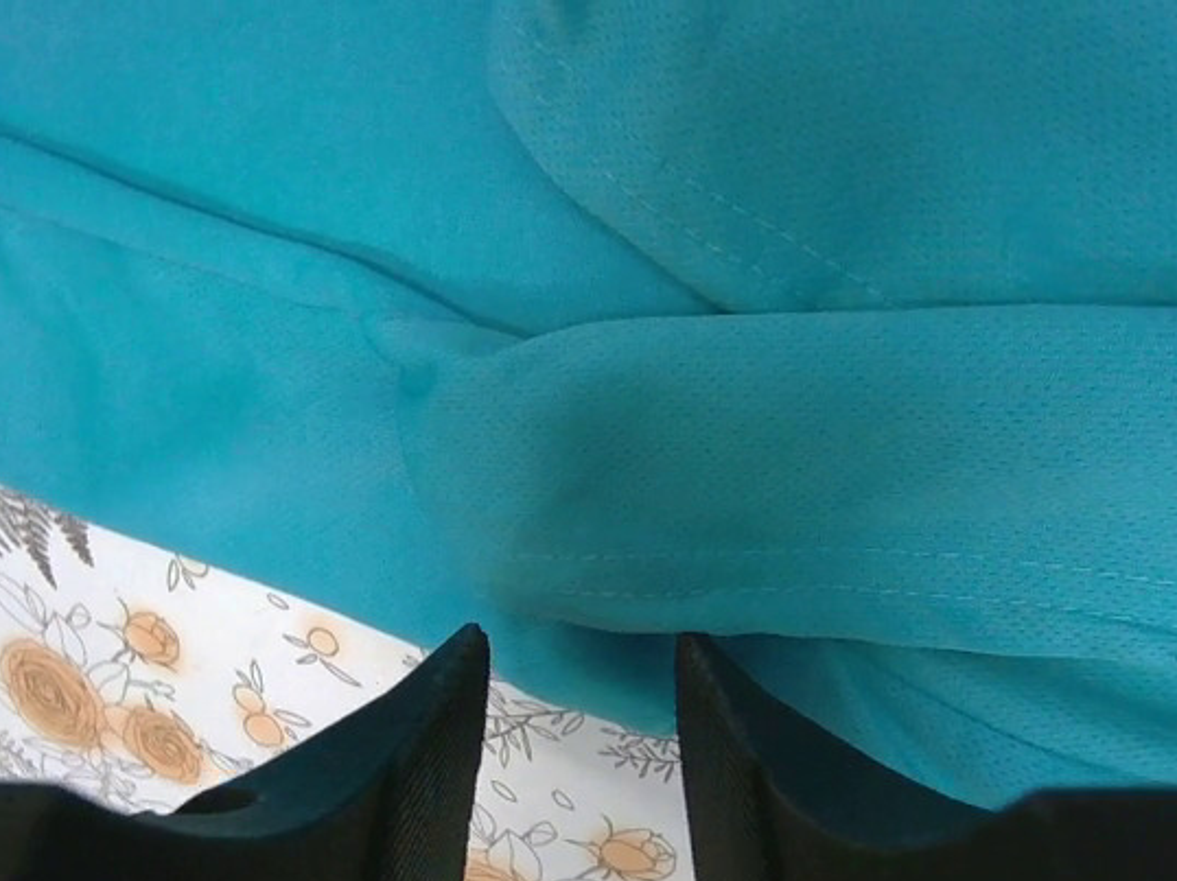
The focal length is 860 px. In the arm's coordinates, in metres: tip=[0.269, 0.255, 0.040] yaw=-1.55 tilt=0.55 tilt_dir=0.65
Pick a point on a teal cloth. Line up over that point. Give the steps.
Teal cloth: pixel (841, 337)
Going straight down, the gripper lands at: (588, 631)
Gap right in the image ≈ 0.037 m
Gap up in the image ≈ 0.053 m
Image right, in the arm's axes = (cos(yaw), sin(yaw)) = (cos(-1.55), sin(-1.55)) = (0.021, -1.000)
Image up, in the arm's axes = (-sin(yaw), cos(yaw)) = (1.000, 0.021)
Move = gap right * image right + gap up * image up = 0.037 * (0.021, -1.000) + 0.053 * (1.000, 0.021) = (0.054, -0.036) m
Goal = tip + move = (0.269, 0.255) + (0.054, -0.036) = (0.323, 0.219) m
Length of the move = sqrt(0.054^2 + (-0.036)^2) = 0.065 m
Lined up before the move (within 0.02 m)? 0.065 >= 0.02, so no
